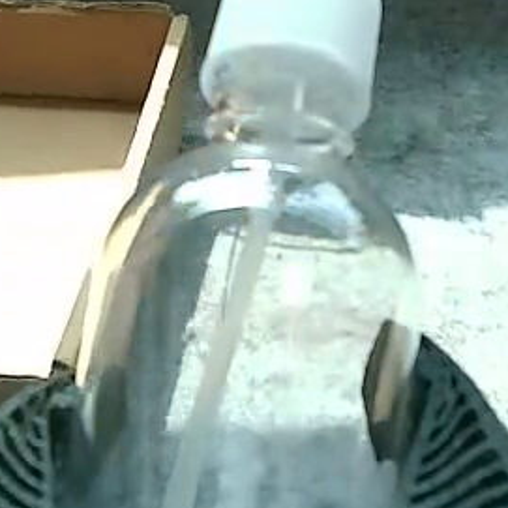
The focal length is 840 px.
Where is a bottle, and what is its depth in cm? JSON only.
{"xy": [248, 355], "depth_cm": 10.1}
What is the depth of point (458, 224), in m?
0.299
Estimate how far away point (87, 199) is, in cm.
30.3
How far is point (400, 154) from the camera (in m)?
0.328
